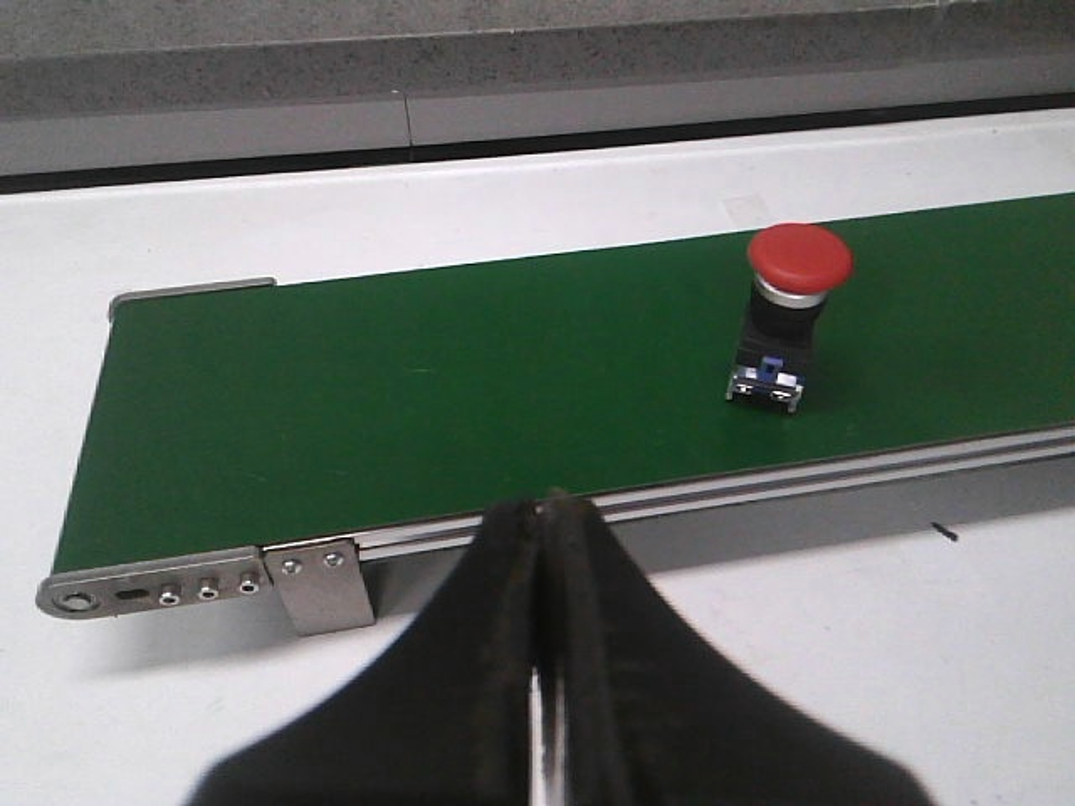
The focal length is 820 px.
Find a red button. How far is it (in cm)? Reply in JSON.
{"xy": [800, 259], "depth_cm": 31.4}
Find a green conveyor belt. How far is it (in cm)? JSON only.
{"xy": [266, 415], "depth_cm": 35.6}
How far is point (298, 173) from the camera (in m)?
0.598
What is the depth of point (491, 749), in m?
0.063
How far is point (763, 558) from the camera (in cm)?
39.0
